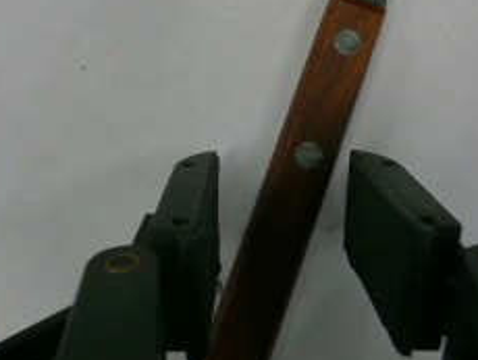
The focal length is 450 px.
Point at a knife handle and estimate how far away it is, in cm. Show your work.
Pixel: (252, 309)
Edges: (263, 185), (320, 204)
Span in pixels = √((320 - 263)² + (204 - 185)²) = 60 px
Actual span ≈ 1.4 cm
Depth = focal length × actual span / span in pixels = 450 × 1.4 / 60 = 10.5 cm
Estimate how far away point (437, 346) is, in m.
0.073
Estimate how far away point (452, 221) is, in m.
0.069
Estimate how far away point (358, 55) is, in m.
0.103
